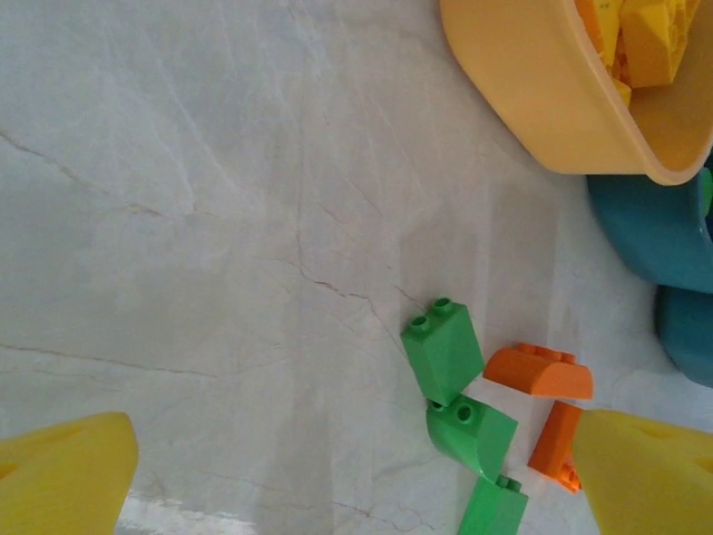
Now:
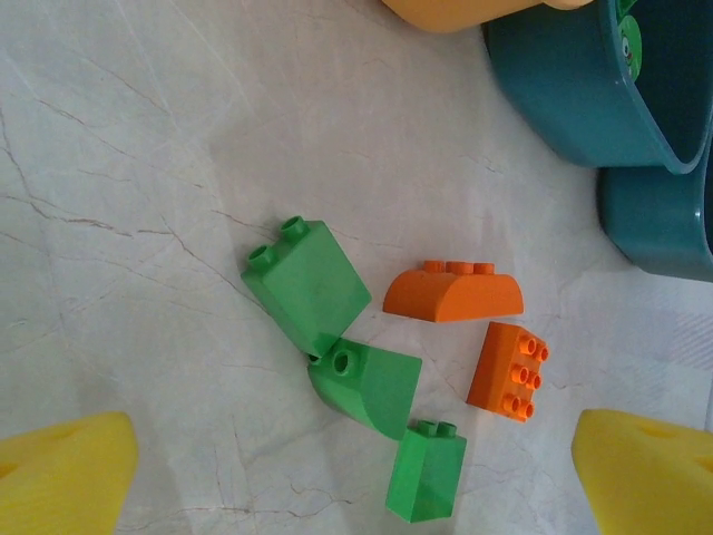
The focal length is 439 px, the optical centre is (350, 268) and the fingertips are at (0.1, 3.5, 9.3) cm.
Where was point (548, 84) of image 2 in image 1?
[636, 218]
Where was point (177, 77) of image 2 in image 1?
[392, 192]
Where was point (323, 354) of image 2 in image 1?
[448, 404]
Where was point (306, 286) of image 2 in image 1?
[447, 352]
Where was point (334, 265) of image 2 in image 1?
[466, 339]
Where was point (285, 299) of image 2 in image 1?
[433, 359]
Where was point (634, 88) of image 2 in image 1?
[707, 237]
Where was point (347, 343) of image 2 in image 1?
[465, 399]
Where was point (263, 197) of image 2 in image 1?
[424, 280]
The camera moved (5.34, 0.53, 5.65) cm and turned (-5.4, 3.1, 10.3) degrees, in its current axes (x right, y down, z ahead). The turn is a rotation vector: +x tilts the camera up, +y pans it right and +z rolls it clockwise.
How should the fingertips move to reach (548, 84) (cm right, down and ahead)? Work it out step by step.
In image 1: (636, 218)
Lens distortion: small
Without the rotation = (636, 218) rotated by (5.4, -3.1, -10.3) degrees = (592, 130)
Disparity in y = 130 - 84 = 46 px
Pixels from centre = 130 - 268 = -138 px
Depth = (focal length * move down - pixels from centre * move ahead) / disparity = (439 * 0.53 - (-138) * 5.65) / 46 = (232.67 - (-779.7)) / 46 = 1012.37 / 46 = 22.0 cm
Right of the camera: about 10.1 cm
Down from the camera: about -9.4 cm
Offset = (right, down, depth) - fingertips = (10.1, -9.4, 22.0) - (0.1, 3.5, 9.3) = (10.0, -12.9, 12.7) cm
Between the fingers? no
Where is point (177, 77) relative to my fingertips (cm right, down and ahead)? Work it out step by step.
In image 1: (392, 192)
Lens distortion: small
Without the rotation = (392, 192) rotated by (5.4, -3.1, -10.3) degrees = (351, 145)
Disparity in x = 351 - 177 = 174 px
Pixels from centre = 351 - 350 = 1 px
Depth = (focal length * move right - pixels from centre * move ahead) / disparity = (439 * 5.34 - 1 * 5.65) / 174 = (2344.26 - 5.65) / 174 = 2338.61 / 174 = 13.4 cm
Right of the camera = (x - centre x) * depth / focal length = (177 - 350) * 13.4 / 439 = -5.3 cm
Down from the camera = (y - centre y) * depth / focal length = (77 - 268) * 13.4 / 439 = -5.8 cm
Offset = (right, down, depth) - fingertips = (-5.3, -5.8, 13.4) - (0.1, 3.5, 9.3) = (-5.4, -9.3, 4.1) cm
Between the fingers? no
